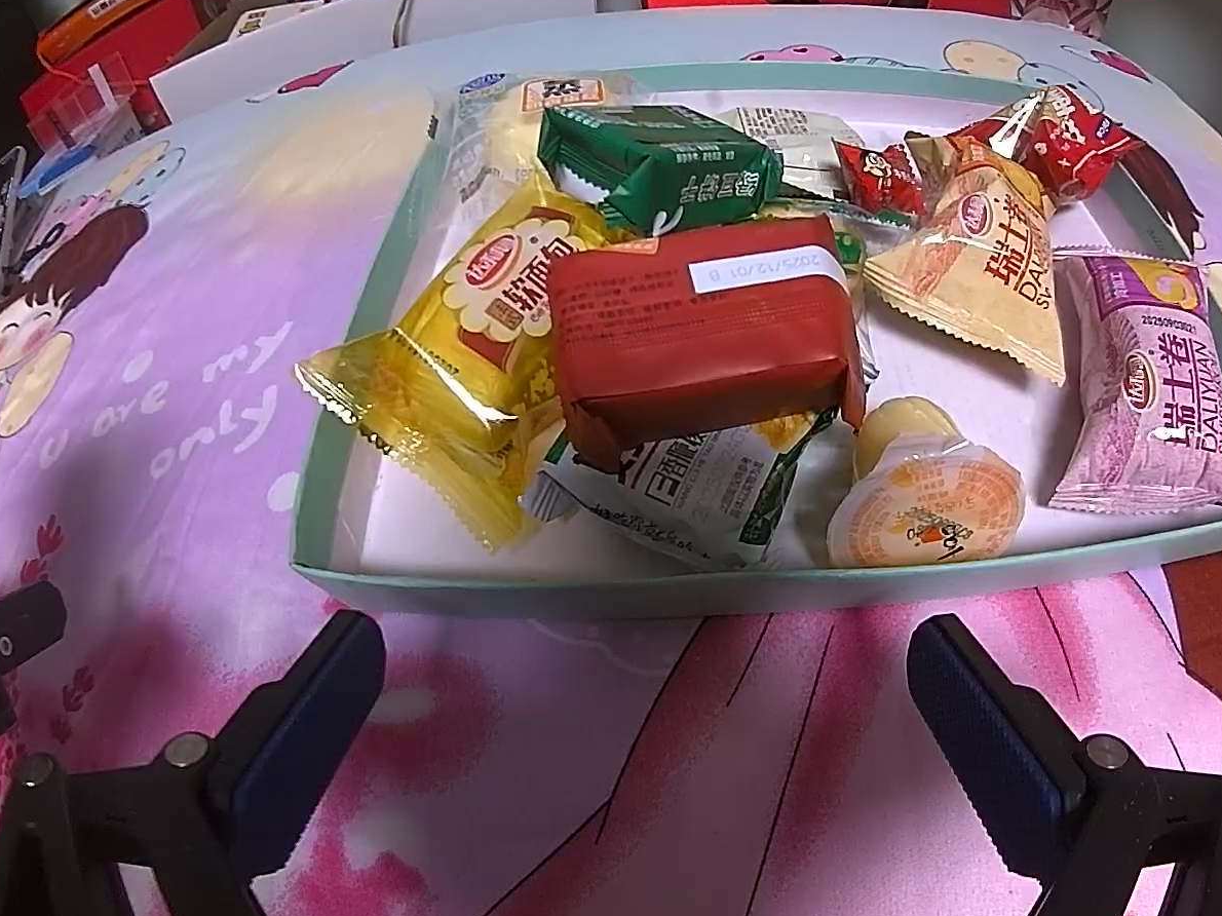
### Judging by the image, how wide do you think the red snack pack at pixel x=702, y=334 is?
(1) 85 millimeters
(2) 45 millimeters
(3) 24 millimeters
2

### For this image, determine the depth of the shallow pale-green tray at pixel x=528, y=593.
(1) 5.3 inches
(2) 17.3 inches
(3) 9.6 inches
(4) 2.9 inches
1

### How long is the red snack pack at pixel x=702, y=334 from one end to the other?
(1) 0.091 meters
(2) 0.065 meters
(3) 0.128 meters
2

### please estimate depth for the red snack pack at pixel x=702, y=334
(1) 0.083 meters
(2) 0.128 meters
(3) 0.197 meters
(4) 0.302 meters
2

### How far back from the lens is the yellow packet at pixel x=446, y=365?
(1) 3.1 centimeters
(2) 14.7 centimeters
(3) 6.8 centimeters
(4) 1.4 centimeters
2

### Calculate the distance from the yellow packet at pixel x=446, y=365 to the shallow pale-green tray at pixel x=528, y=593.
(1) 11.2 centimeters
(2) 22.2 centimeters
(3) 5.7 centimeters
3

